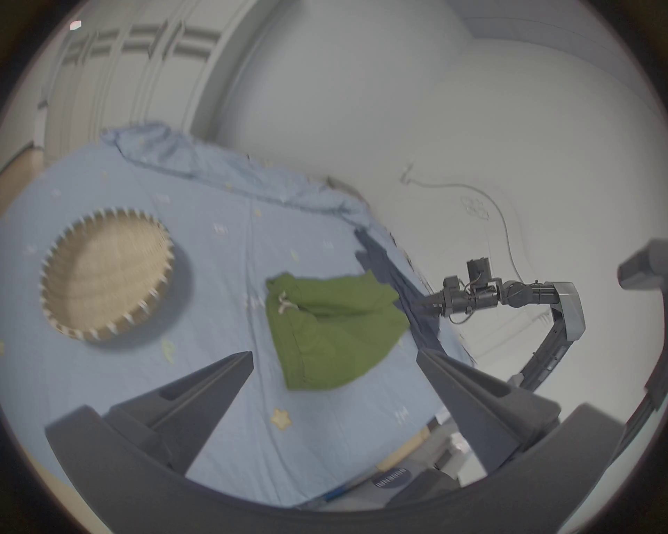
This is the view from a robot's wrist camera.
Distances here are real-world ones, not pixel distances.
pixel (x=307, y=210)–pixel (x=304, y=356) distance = 70.8 cm
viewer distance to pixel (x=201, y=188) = 52.2 cm
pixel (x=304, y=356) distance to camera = 30.9 cm
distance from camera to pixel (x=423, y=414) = 38.3 cm
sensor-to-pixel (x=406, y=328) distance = 59.8 cm
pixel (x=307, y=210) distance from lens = 85.6 cm
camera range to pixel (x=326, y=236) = 77.6 cm
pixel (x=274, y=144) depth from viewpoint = 136.5 cm
